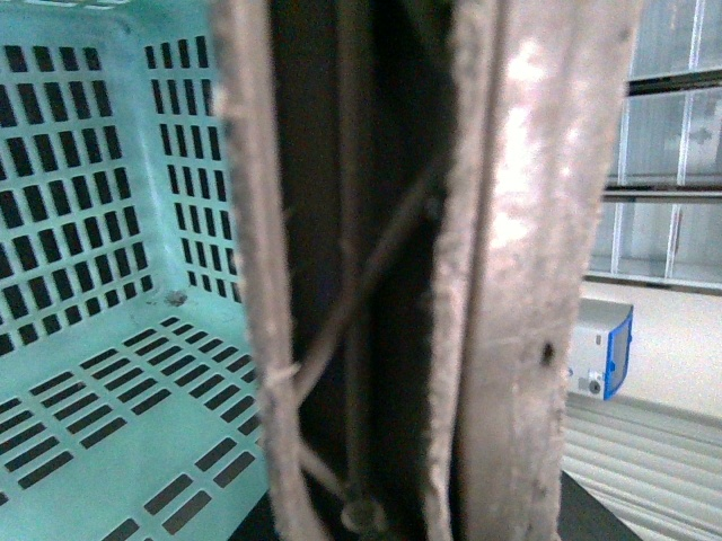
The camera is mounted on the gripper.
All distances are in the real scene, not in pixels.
Based on this photo, what's the distance between the spot at x=111, y=191 and the spot at x=584, y=494?
178mm
How much distance separates the camera from the spot at x=159, y=271?
191mm
Between the spot at x=115, y=133 and the spot at x=159, y=271, what's the distance?
57mm
